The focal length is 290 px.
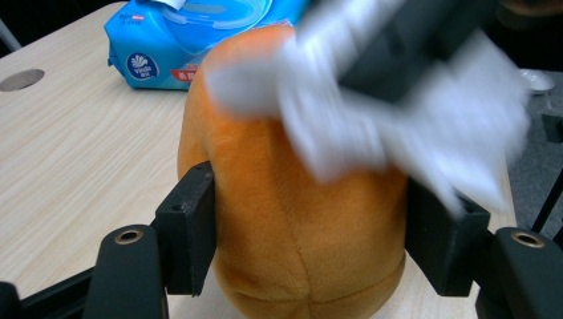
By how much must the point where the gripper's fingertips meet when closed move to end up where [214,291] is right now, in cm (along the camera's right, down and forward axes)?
(-4.9, 7.0, 5.5)

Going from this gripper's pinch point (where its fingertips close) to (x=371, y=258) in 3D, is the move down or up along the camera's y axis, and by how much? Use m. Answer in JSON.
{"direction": "down", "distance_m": 0.020}

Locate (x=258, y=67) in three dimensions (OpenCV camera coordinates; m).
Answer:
(-0.005, -0.020, 0.061)

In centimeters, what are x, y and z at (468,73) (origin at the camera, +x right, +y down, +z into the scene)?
(4.3, -2.0, 6.5)

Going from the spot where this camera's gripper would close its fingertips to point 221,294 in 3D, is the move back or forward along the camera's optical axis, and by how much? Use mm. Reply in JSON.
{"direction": "forward", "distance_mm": 54}

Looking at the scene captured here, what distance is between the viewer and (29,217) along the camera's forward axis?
212 millimetres

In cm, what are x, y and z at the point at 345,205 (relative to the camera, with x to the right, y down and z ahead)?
(1.7, 1.2, 7.7)

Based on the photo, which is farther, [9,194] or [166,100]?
[166,100]

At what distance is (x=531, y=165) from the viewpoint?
1.002m

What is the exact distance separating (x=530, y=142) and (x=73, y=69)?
4.550ft

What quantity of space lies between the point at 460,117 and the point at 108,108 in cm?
32.3

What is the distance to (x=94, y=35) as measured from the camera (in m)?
0.424

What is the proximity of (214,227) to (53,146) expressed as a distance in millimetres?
261

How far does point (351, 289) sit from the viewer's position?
0.273 feet

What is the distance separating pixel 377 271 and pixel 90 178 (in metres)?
0.238

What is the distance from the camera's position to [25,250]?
0.638ft

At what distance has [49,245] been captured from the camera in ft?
0.642

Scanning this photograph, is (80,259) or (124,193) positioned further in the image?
(124,193)

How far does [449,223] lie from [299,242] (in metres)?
0.038

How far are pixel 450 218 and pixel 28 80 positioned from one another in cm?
45.9

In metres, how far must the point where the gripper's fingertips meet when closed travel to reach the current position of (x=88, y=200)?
0.191

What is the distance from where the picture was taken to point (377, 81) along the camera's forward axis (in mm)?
64

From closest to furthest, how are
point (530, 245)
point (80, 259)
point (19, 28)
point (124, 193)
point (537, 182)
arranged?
point (530, 245)
point (80, 259)
point (124, 193)
point (537, 182)
point (19, 28)

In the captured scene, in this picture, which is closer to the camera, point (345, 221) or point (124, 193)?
point (345, 221)

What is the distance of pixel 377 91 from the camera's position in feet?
0.212

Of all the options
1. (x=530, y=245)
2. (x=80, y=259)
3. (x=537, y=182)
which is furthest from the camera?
(x=537, y=182)

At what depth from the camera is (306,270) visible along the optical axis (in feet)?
0.260
